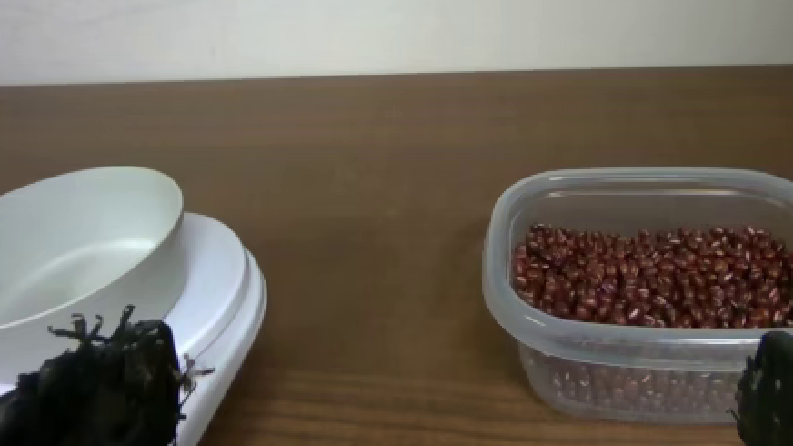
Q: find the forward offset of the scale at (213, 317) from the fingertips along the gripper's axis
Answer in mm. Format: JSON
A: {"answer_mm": 156}
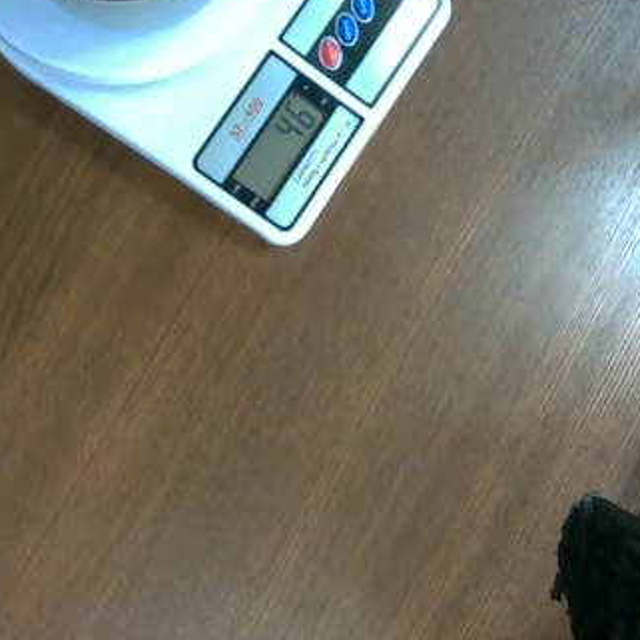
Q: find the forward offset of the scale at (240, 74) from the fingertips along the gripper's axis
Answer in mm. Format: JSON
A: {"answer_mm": 248}
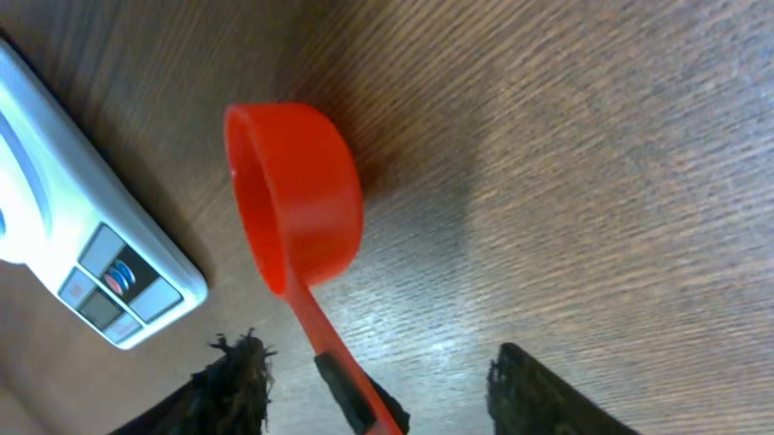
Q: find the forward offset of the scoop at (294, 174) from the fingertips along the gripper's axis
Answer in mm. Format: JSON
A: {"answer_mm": 24}
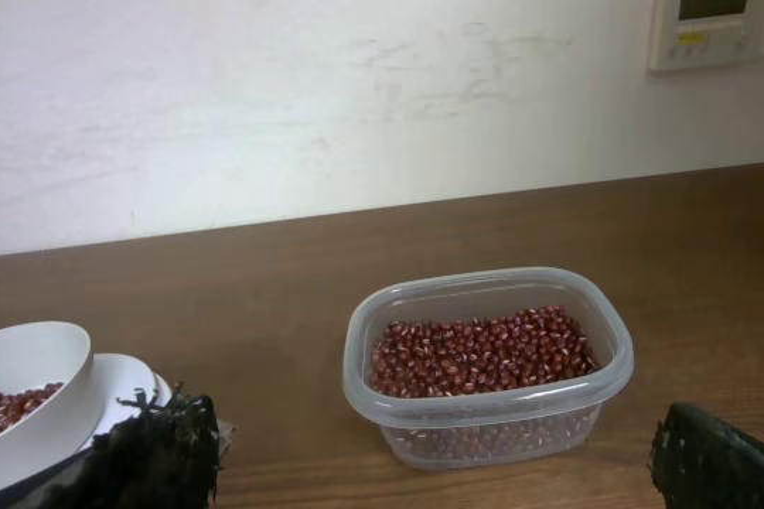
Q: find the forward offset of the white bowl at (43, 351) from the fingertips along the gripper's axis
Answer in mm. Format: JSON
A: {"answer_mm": 170}
